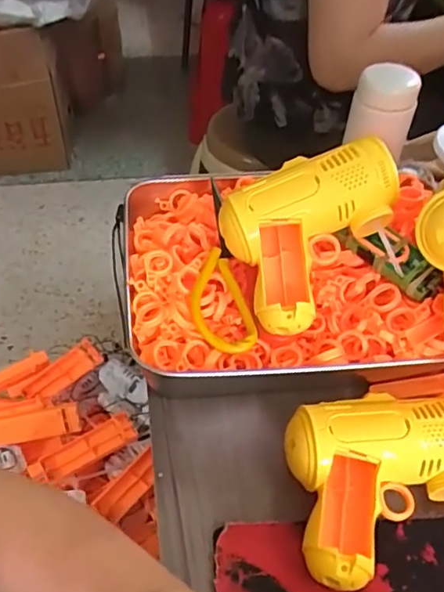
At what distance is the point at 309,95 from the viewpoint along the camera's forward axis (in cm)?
98.0

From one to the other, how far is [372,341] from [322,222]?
0.323ft

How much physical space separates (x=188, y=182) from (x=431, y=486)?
34.8 cm

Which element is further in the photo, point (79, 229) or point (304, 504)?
point (79, 229)

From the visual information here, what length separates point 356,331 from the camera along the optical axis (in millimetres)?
436

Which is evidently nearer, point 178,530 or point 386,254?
point 178,530

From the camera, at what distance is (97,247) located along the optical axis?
1.606m

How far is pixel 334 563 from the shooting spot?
328mm

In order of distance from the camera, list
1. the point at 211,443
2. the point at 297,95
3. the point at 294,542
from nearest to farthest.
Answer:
the point at 294,542 → the point at 211,443 → the point at 297,95

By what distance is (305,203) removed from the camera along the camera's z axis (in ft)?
1.368

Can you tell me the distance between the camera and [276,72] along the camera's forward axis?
0.980 meters

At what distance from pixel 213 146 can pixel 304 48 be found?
1.061ft

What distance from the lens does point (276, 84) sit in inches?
39.19

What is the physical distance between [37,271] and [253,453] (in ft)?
4.005

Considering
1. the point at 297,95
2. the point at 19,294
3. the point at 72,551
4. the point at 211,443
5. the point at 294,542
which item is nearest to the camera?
the point at 72,551

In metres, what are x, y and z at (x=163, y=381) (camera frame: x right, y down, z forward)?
(-0.047, 0.068, 0.440)

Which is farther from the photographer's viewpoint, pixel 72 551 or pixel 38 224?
pixel 38 224

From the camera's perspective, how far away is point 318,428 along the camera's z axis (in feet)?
1.221

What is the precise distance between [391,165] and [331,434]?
0.660 feet

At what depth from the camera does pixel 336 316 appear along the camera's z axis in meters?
0.450

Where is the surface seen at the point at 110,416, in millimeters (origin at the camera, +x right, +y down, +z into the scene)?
(-133, 143, 651)

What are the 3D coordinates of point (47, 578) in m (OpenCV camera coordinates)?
(-0.087, 0.141, 0.266)

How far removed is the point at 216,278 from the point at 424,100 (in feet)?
1.988
